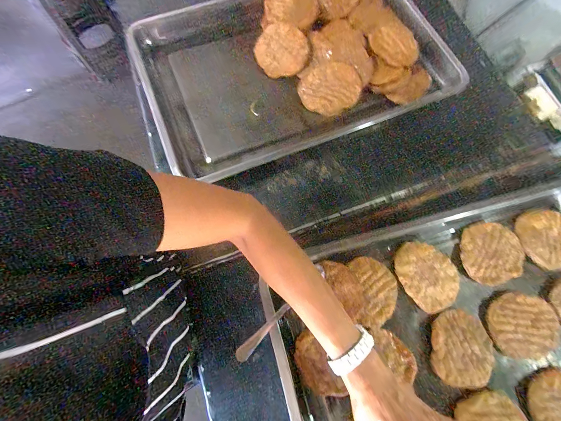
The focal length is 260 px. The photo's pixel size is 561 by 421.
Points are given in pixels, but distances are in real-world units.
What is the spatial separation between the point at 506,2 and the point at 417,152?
68.69 inches

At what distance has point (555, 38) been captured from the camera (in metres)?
1.379

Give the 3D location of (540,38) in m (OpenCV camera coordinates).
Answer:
(1.427, -0.945, 1.414)

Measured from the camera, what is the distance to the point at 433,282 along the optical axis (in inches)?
16.64

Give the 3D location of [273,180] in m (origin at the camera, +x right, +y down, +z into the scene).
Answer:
(-0.012, -0.057, 0.485)

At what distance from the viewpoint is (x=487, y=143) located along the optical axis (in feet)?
1.712

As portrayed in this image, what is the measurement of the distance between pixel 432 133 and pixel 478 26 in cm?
173.1

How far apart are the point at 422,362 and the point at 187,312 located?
1.248ft

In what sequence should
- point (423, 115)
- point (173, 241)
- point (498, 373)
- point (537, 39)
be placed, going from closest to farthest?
point (173, 241), point (498, 373), point (423, 115), point (537, 39)

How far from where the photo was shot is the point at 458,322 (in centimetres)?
41.3

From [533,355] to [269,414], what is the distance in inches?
16.41

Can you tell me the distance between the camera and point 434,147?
1.629ft

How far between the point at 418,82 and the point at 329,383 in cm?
56.7

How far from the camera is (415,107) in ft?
1.590

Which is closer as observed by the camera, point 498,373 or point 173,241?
point 173,241

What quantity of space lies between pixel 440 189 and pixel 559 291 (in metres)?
0.243

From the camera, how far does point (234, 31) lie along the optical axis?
57.2cm

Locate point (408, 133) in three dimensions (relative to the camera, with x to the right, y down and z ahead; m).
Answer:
(0.242, -0.145, 0.486)

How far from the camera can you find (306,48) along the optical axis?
20.14 inches

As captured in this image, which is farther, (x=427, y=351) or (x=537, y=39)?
(x=537, y=39)

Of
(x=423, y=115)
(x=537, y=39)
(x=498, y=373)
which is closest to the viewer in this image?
(x=498, y=373)

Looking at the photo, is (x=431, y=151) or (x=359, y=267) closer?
(x=359, y=267)

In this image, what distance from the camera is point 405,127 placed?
48.3cm
